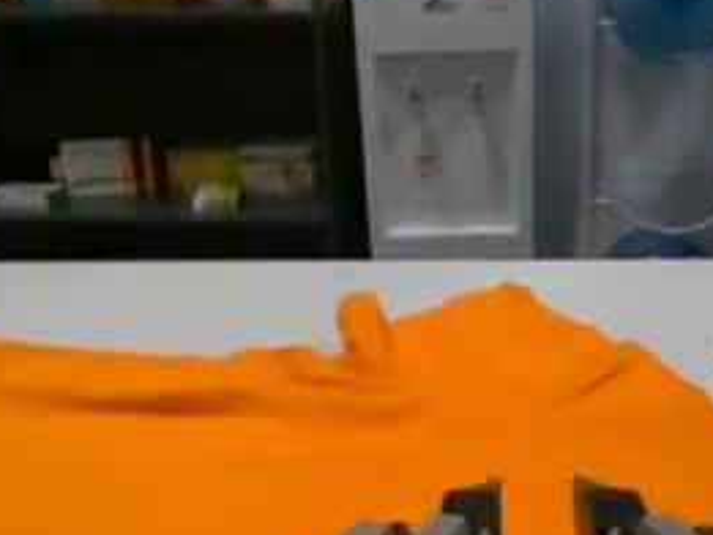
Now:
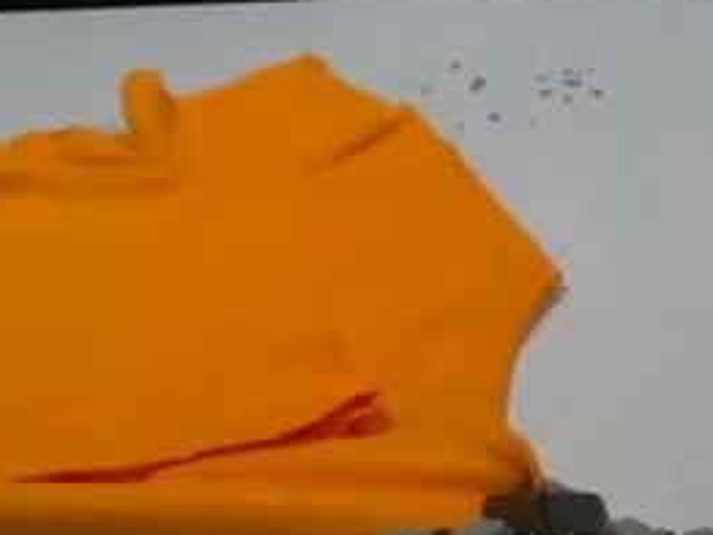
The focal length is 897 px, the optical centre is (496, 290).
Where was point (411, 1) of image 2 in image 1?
[550, 265]
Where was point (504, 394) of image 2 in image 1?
out of view
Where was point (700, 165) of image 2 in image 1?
out of view
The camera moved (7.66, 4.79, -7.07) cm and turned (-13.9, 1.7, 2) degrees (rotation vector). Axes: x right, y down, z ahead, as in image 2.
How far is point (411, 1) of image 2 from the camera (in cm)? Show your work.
Same point in image 1: (550, 265)
Lens distortion: small
With the camera's turn undone = (550, 265) rotated by (13.9, -1.7, -2) degrees = (520, 40)
Disparity in x = 520 - 411 = 109 px
Pixels from centre = 520 - 496 = 24 px
Depth = (focal length * move right - pixels from centre * move ahead) / disparity = (897 * 7.66 - 24 * (-7.07)) / 109 = (6871.02 - (-169.68)) / 109 = 7040.7 / 109 = 64.6 cm
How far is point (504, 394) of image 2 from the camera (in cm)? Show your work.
Same point in image 1: out of view, so can't triangulate
Depth ≈ 31.9 cm
